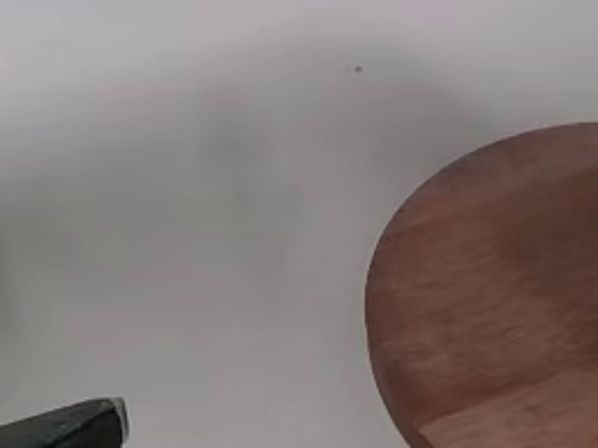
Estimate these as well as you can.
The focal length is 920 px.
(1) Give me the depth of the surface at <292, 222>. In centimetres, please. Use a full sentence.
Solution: In this image, the depth of the surface at <292, 222> is roughly 27.9cm.
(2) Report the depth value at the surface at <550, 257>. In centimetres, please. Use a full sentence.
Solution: In this image, the depth of the surface at <550, 257> is roughly 24.0cm.
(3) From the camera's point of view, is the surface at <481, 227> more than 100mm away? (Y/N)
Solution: Y
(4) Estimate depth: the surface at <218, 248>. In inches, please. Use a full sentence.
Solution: Seen from the camera, the surface at <218, 248> lies at a depth of 10.8in.
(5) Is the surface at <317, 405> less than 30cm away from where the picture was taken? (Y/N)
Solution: Y
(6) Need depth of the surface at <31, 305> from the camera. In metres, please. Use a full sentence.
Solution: From the lens, the surface at <31, 305> is about 0.265m away.
